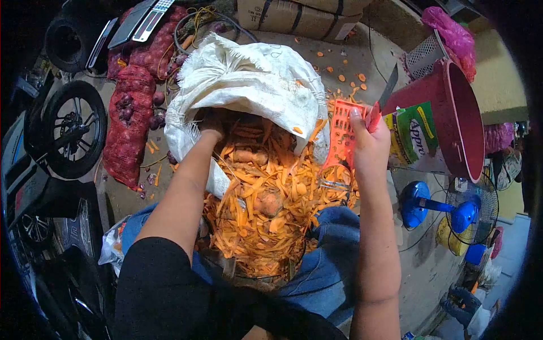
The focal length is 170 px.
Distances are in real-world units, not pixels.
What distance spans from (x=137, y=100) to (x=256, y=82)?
2.067 ft

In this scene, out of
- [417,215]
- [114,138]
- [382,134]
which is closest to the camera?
[382,134]

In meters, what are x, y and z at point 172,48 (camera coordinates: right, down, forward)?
(-0.515, -0.662, 0.638)

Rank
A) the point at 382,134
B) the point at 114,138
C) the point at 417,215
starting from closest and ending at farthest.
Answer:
the point at 382,134
the point at 114,138
the point at 417,215

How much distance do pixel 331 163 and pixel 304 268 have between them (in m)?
0.305

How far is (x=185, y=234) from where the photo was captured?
0.214 metres

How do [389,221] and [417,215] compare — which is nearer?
[389,221]

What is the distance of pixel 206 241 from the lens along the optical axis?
2.411ft

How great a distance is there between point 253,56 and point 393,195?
963 mm

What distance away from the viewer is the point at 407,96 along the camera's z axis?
0.508 m

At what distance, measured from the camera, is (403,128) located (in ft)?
1.605

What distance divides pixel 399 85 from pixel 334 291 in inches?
48.66

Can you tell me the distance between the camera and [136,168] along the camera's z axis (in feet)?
2.148

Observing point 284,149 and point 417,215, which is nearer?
point 284,149

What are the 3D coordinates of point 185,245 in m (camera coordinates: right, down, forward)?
(-0.112, 0.095, 0.198)

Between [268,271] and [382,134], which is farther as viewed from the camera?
[268,271]

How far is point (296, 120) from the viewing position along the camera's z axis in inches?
15.24

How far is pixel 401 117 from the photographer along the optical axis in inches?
19.03

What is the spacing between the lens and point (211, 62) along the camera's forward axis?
0.435m

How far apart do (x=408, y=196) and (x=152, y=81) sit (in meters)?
1.528

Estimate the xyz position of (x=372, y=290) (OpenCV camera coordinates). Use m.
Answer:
(0.166, 0.190, 0.197)

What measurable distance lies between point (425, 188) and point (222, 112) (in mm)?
1265

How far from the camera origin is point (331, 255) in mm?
345
